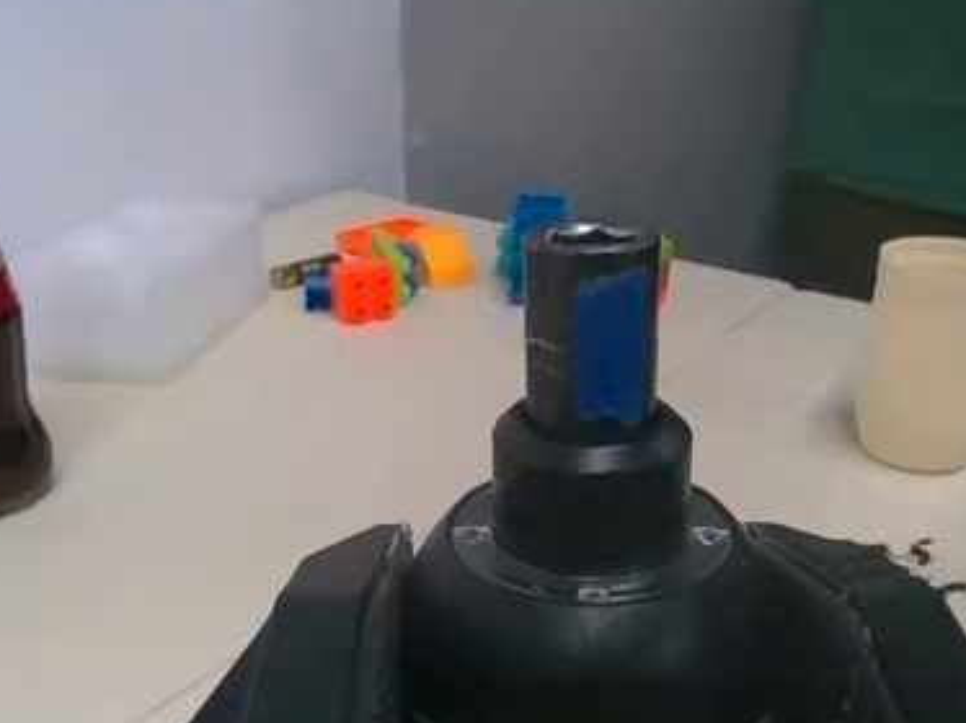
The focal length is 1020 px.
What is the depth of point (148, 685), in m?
0.314
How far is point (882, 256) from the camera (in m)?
0.419
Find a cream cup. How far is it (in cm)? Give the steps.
Position in the image: (938, 347)
Edge pixels: (916, 470), (964, 238)
Span in pixels = sqrt((964 - 916)^2 + (470 - 238)^2) = 237 px
True span: about 10.0 cm
Distance = focal length * true span / span in pixels = 1020 * 10.0 / 237 = 43.0 cm
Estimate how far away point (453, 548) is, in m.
0.086
